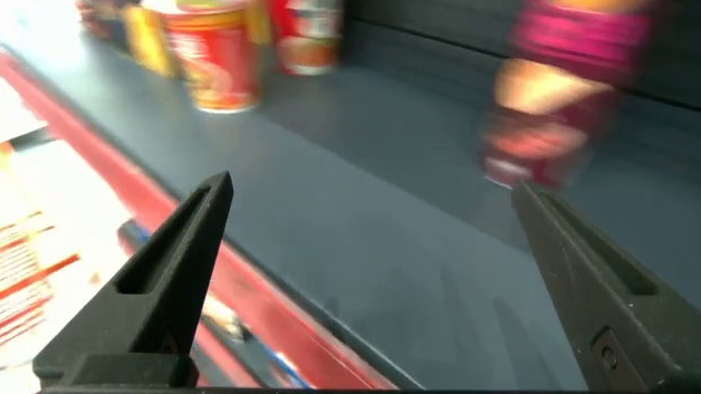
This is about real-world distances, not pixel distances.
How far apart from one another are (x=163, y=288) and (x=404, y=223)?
0.236m

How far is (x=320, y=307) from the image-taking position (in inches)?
9.81

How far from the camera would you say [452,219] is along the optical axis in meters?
0.298

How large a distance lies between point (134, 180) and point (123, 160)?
29 millimetres

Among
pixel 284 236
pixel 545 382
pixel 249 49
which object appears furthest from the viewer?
pixel 249 49

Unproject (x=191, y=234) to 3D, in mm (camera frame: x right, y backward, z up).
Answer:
(-40, -91, -9)

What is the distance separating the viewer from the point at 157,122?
1.317ft

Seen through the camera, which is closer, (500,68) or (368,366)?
(368,366)

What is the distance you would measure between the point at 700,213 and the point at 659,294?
1.033 feet

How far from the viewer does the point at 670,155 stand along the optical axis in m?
0.342

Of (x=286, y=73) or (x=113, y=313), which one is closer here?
(x=113, y=313)

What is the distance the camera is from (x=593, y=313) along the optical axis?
82 mm

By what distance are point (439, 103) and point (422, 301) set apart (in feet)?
0.777

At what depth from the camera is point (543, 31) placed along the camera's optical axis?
25.7cm

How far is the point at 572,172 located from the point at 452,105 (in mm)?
138

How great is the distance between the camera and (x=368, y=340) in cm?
23.6

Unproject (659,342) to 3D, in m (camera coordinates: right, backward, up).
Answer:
(0.056, -0.066, -0.026)

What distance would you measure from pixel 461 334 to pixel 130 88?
0.465 metres

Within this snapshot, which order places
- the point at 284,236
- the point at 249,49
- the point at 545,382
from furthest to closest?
1. the point at 249,49
2. the point at 284,236
3. the point at 545,382

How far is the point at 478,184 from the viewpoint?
0.322 meters

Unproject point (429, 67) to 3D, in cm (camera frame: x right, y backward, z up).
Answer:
(9.6, -44.8, 15.9)

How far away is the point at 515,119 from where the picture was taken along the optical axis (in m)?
0.295

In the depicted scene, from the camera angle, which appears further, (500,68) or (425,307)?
(500,68)
